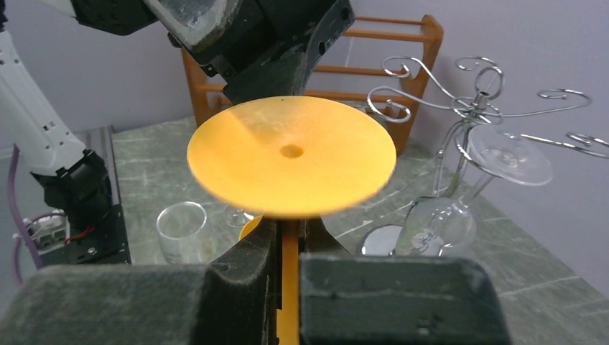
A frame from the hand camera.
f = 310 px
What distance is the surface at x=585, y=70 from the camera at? 48.2 cm.
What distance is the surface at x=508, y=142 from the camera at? 26.7 cm.
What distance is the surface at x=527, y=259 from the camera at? 58.5 cm.
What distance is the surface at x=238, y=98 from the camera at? 17.6 cm.
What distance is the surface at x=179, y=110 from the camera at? 84.3 cm.
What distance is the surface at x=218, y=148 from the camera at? 11.2 cm.
